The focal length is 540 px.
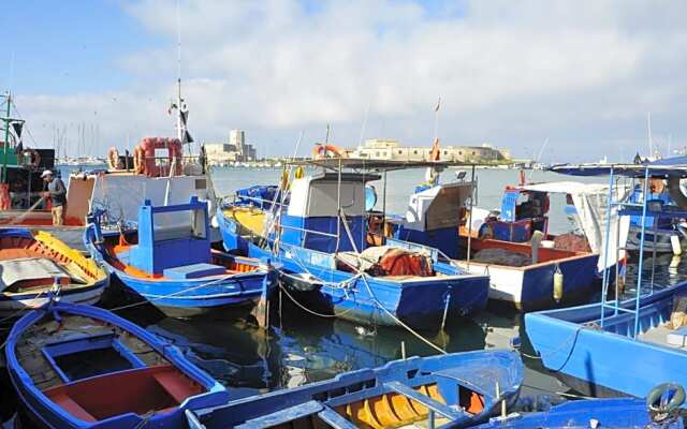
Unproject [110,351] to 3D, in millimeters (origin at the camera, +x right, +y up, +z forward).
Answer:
(-3546, -2079, 8188)

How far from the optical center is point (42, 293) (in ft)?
33.4

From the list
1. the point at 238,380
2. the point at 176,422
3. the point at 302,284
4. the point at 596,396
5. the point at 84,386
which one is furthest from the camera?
the point at 302,284

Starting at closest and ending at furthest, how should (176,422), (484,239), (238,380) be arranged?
(176,422) < (238,380) < (484,239)

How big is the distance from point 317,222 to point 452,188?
438cm

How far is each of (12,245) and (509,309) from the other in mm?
13320

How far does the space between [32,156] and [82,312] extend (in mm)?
14107

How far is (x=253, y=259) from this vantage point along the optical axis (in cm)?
1371

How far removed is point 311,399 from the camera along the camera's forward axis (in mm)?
6047

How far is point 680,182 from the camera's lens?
9.13 meters

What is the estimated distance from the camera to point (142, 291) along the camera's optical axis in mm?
11688

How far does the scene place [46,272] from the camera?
11438 mm

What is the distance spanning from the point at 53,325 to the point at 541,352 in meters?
7.74

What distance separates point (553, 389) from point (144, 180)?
45.6 feet

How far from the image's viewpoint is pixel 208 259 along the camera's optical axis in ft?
42.7

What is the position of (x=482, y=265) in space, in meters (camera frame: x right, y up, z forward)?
(3.46, -1.27, 13.40)

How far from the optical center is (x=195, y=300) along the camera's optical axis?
11227 millimetres

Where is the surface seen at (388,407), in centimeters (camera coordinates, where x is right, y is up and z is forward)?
(55, -238, 666)

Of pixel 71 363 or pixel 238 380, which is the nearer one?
pixel 71 363

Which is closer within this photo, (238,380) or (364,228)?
(238,380)

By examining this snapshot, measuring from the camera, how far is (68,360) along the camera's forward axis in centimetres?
803

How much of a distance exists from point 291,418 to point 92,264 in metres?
8.74

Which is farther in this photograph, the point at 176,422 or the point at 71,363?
the point at 71,363
